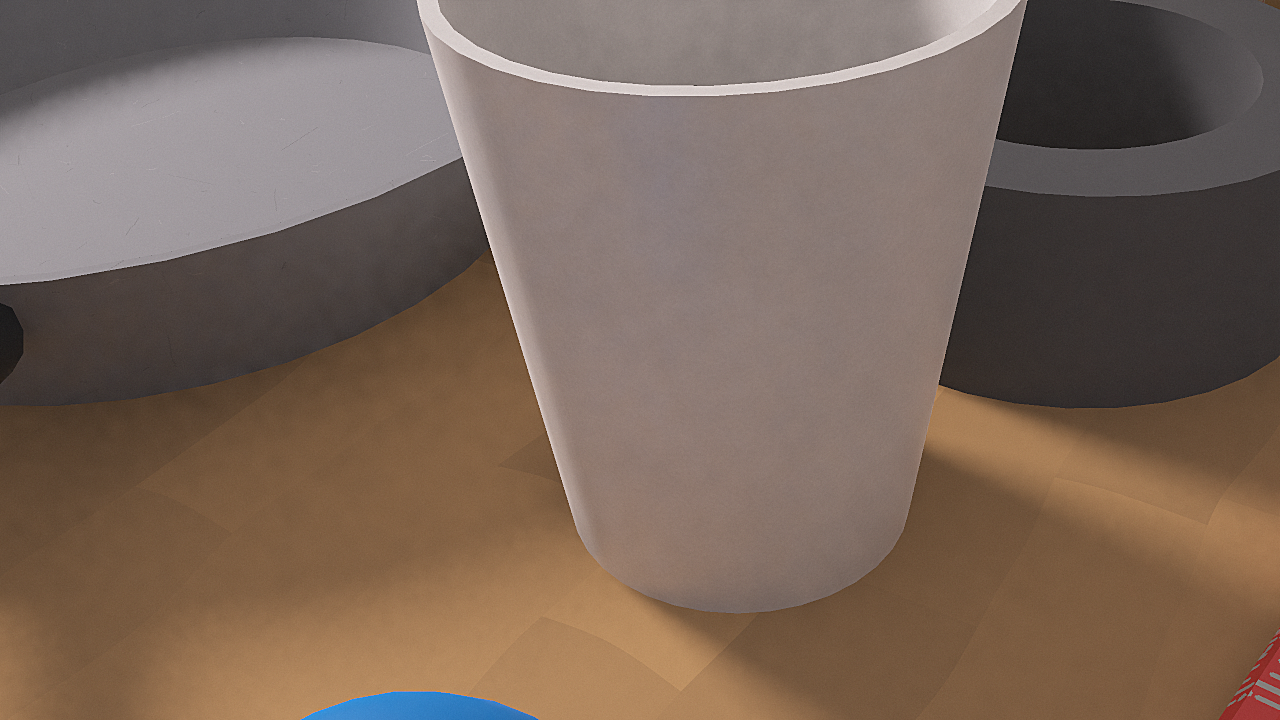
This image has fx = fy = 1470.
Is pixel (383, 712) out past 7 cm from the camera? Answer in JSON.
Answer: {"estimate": true}
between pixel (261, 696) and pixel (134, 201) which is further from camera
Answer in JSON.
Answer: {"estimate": "pixel (134, 201)"}
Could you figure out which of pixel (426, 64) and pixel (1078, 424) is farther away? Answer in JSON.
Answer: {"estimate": "pixel (426, 64)"}
